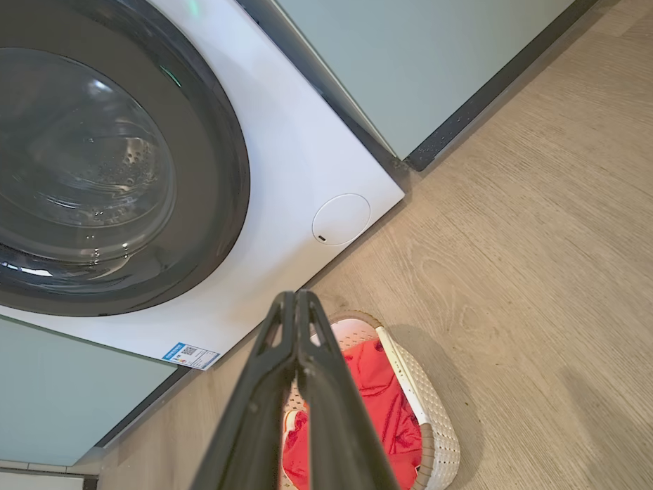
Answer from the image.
What is the Euclidean distance between the surface at [202, 427] and the surface at [159, 34] in centimetres? Round it.
=> 77
Between the surface at [270, 57] and the surface at [348, 88], which is at greater depth?
=> surface at [348, 88]
camera to the surface at [202, 427] distance pls
(Unit: centimetres) Round it.
=> 76
Distance between the surface at [348, 88] and the surface at [270, 57] please
(Unit: centimetres) Round it.
=> 13
I'm trying to figure out if the surface at [613, 472] or the surface at [536, 121] is closer to the camera. Which?
=> surface at [613, 472]
